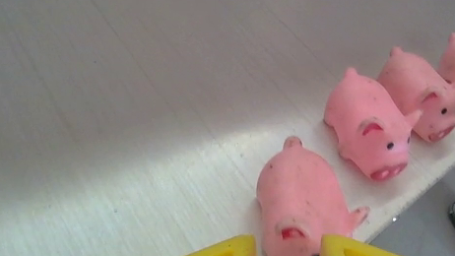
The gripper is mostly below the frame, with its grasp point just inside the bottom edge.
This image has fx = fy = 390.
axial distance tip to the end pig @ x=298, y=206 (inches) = 1
